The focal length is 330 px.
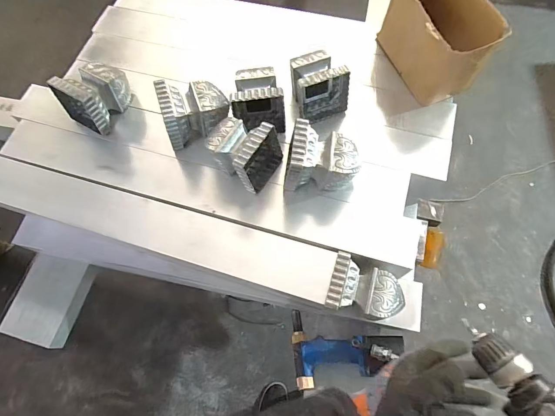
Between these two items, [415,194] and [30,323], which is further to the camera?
[415,194]

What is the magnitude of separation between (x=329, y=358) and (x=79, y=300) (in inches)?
24.74

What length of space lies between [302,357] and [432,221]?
505 millimetres

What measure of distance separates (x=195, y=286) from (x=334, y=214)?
0.37 meters

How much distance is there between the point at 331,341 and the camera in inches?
28.68

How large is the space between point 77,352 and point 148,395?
32.7cm

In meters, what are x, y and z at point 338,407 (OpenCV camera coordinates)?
(0.063, 0.208, 0.346)

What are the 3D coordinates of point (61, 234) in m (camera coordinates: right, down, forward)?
(-0.508, 0.062, 0.784)

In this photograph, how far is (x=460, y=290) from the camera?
4.471ft

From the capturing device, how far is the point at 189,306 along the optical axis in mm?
1351

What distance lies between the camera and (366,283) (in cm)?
62.9

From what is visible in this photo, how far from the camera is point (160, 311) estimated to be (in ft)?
4.48

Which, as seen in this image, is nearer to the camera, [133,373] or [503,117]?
[133,373]

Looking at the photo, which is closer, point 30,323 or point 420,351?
point 420,351

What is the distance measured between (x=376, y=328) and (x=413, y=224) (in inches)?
10.03

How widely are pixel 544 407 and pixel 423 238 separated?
1.949ft

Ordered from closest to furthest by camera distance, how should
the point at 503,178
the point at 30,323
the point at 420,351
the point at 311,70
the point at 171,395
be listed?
the point at 420,351 < the point at 311,70 < the point at 30,323 < the point at 171,395 < the point at 503,178

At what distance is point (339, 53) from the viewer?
91.7cm

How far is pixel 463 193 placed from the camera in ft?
5.11

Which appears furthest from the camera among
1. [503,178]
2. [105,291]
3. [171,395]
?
[503,178]

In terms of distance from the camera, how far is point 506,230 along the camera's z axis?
144.4 centimetres

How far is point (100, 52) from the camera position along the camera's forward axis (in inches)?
33.57

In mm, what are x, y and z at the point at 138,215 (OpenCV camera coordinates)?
(-286, 16, 684)
